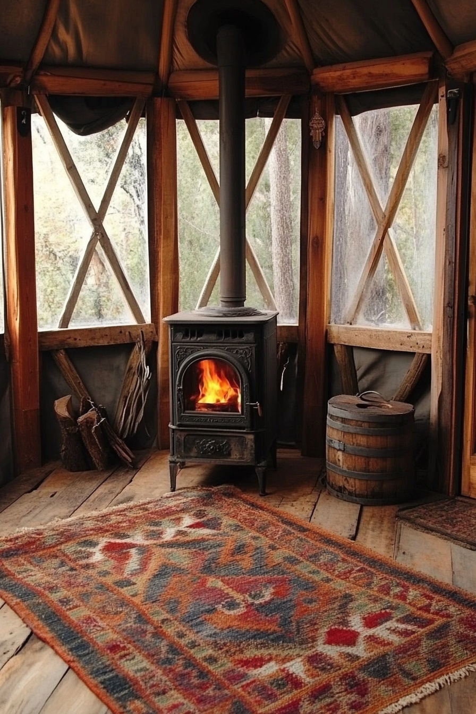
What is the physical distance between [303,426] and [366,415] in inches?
42.2

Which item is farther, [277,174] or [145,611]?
[277,174]

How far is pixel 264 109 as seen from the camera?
15.6 feet

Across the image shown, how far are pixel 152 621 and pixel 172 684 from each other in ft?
1.34

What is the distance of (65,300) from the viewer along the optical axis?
4742 mm

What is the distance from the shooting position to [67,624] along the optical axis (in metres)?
2.62

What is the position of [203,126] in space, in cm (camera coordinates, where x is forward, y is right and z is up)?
(488, -24, 161)

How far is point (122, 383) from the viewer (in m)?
4.97

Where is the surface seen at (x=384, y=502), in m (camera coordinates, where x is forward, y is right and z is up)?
(3.94, 0.82, -0.82)

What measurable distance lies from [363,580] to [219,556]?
0.66 meters

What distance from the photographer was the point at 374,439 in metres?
3.87

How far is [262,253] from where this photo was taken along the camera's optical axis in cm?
493

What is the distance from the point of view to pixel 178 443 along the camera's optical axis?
4105mm

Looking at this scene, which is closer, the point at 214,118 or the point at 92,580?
the point at 92,580

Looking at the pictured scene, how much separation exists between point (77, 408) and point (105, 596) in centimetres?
219

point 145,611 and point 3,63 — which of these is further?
point 3,63

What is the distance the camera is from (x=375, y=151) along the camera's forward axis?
4.55 metres

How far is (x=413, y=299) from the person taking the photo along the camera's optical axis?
4453 mm

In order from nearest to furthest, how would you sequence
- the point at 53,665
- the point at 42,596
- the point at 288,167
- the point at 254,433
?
the point at 53,665
the point at 42,596
the point at 254,433
the point at 288,167

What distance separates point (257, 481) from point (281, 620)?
5.59 ft

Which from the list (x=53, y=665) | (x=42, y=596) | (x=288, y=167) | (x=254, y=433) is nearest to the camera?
(x=53, y=665)

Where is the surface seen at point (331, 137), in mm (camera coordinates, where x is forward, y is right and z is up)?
(4641, 617, 1453)

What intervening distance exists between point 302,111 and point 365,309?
55.2 inches
